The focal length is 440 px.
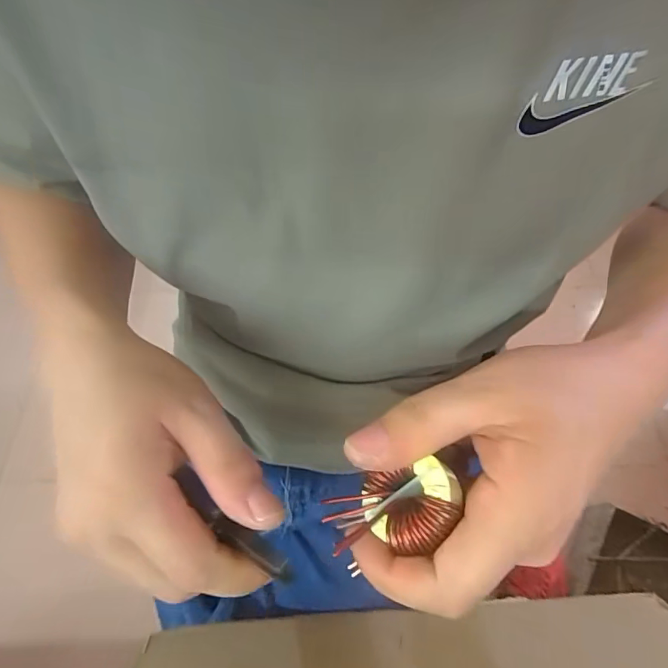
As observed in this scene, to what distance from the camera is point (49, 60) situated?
0.669ft

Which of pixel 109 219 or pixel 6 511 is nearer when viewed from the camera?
pixel 109 219

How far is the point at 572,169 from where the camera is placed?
0.20 metres

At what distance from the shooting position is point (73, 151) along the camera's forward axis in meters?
0.24

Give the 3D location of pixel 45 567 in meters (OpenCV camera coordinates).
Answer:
(-0.696, 0.565, 1.070)

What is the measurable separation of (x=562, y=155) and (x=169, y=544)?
0.23 metres

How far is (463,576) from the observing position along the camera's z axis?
151 millimetres

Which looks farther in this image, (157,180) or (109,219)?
(109,219)

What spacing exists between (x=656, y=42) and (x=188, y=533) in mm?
255

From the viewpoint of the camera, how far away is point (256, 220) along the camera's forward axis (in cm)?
25.7

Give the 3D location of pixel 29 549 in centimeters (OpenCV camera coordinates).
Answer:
(-71.7, 50.9, 104.3)

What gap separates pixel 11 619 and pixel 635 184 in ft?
4.37

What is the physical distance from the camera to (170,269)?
1.018 ft

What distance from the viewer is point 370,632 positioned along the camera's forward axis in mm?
286

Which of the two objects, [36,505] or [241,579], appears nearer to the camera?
[241,579]

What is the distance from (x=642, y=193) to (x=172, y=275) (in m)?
0.28

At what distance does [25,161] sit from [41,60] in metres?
0.10

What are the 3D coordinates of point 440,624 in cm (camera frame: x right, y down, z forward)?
(6.9, 18.9, 28.8)

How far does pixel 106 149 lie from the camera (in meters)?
0.24

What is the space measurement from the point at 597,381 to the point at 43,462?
1.31m

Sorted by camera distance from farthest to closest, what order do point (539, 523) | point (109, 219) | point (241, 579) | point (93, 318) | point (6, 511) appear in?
point (6, 511), point (109, 219), point (93, 318), point (241, 579), point (539, 523)

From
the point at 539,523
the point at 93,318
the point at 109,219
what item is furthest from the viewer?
the point at 109,219

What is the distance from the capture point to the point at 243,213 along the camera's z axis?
0.26 metres
